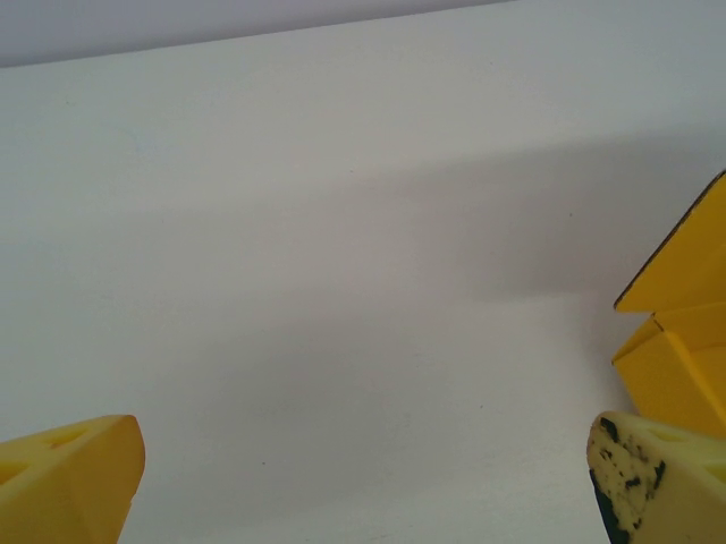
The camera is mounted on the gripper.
- The spot at pixel (x=340, y=159) is how far from the camera in centimeters? Digits only.
= 35.4
- Camera distance of the spot at pixel (x=691, y=510) in centimeters? Digits only.
= 6.5
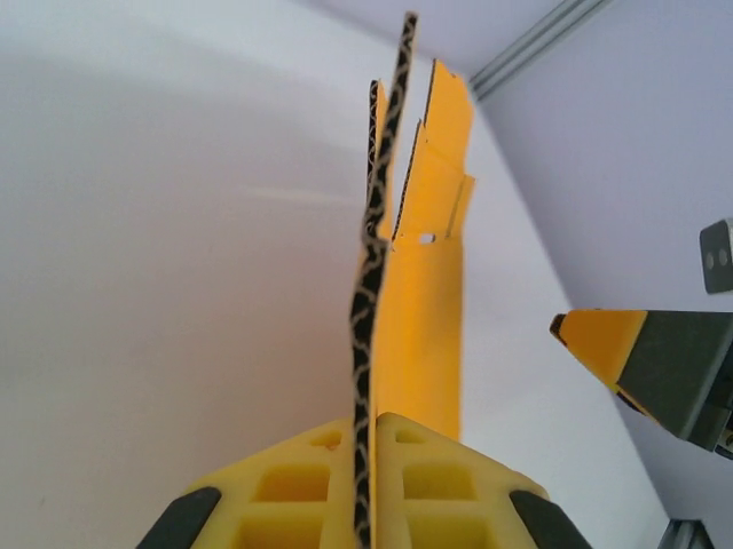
- The spot at pixel (x=230, y=289) is how far from the camera in centimeters? Digits only.
= 29.2
- Camera distance of the spot at pixel (x=308, y=281) in centimeters? Digits only.
= 33.9
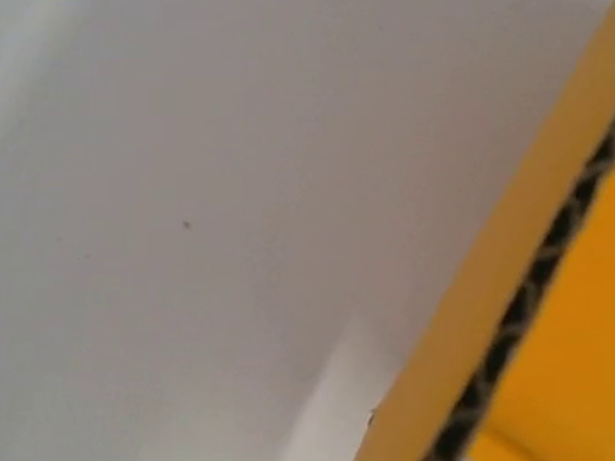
- The spot at pixel (x=562, y=299) is how far from the camera in centimeters? Digits only.
= 20.4
- Camera distance of the spot at pixel (x=348, y=43) in centimeters? Digits only.
= 22.9
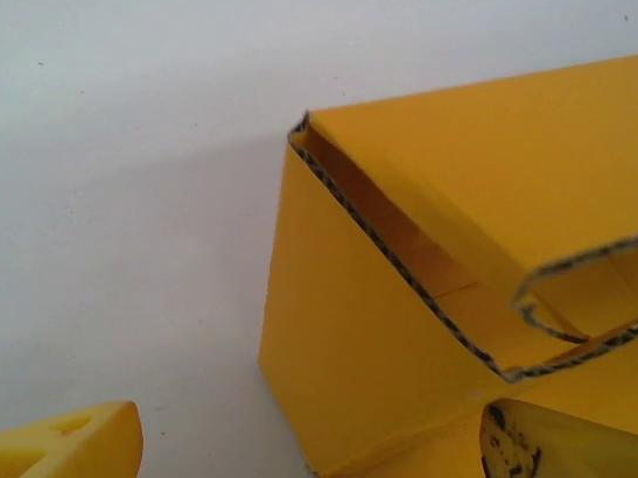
- The spot at pixel (x=99, y=106) is how far from the camera in centimeters? Digits only.
= 18.9
- Camera distance of the spot at pixel (x=67, y=42) in centimeters? Digits only.
= 20.5
